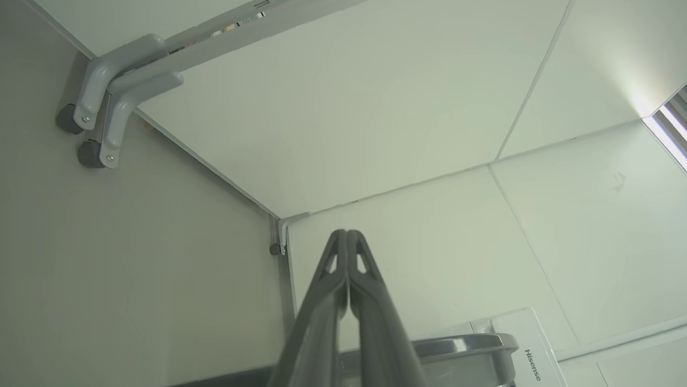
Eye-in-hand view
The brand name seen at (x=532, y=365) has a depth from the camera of 0.493m.
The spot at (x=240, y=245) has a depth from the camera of 1.142m.
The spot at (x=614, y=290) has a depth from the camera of 0.915m.
